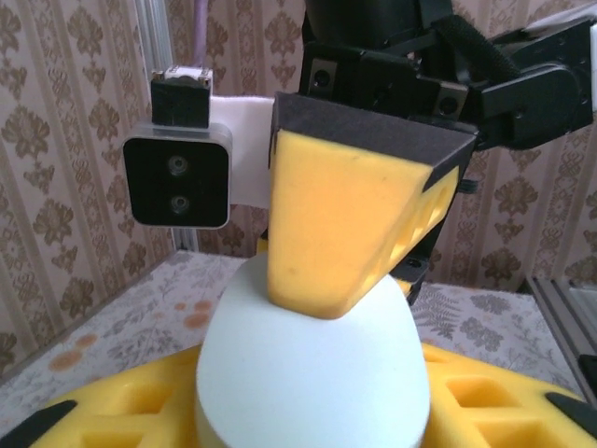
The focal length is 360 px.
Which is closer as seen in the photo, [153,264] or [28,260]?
[28,260]

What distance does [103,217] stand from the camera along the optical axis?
2.118 ft

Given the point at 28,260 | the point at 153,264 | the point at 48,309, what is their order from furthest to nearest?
the point at 153,264
the point at 48,309
the point at 28,260

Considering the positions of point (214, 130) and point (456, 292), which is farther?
point (456, 292)

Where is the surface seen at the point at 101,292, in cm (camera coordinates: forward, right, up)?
(65.6, -36.5, -12.4)

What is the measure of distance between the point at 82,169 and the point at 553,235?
814mm

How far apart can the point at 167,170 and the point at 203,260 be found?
2.115ft

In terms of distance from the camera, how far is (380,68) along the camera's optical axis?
0.389 feet

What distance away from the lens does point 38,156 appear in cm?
52.2

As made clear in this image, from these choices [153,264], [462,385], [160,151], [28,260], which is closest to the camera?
[462,385]

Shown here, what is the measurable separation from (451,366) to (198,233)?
0.842 meters

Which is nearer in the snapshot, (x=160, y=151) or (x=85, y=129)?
(x=160, y=151)

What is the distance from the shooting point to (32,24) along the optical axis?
1.629 feet

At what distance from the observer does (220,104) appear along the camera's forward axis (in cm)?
15.4

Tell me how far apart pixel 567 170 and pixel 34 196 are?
32.64 inches

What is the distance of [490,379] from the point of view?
6.8cm

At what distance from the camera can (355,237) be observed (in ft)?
0.225

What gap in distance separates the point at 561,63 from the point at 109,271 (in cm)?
71.1

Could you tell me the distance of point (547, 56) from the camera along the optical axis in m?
0.188

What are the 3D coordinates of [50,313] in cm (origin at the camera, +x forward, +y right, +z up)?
(56.2, -39.2, -13.8)

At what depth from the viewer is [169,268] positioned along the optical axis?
737 mm

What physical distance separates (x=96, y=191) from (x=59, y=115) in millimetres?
136

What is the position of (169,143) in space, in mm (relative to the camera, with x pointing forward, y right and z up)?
(139, -51, 31)
